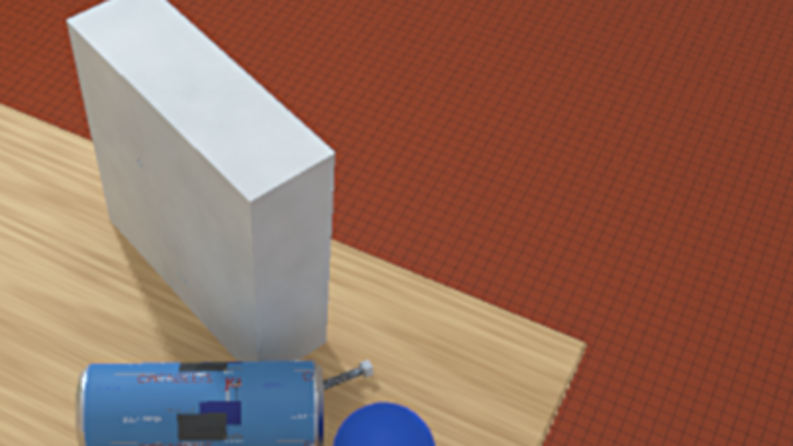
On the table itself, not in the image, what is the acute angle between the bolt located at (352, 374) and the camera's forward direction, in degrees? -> 57
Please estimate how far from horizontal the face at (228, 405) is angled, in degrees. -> 27
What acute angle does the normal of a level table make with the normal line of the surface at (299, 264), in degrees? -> 90
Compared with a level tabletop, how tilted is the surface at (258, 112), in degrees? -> 0
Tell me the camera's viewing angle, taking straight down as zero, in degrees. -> 41
